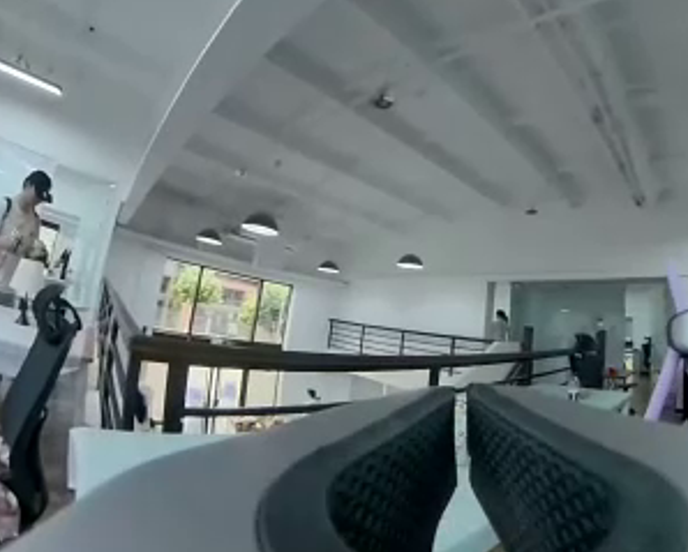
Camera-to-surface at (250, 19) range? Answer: Roughly 3.6 feet.
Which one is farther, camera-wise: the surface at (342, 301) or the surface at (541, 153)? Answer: The surface at (342, 301).
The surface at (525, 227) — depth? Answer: Roughly 18.5 feet.
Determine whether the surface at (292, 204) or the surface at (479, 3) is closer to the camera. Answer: The surface at (479, 3).
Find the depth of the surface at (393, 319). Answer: Roughly 23.9 feet.
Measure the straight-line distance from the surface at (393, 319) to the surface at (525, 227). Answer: Roughly 10.8 feet.
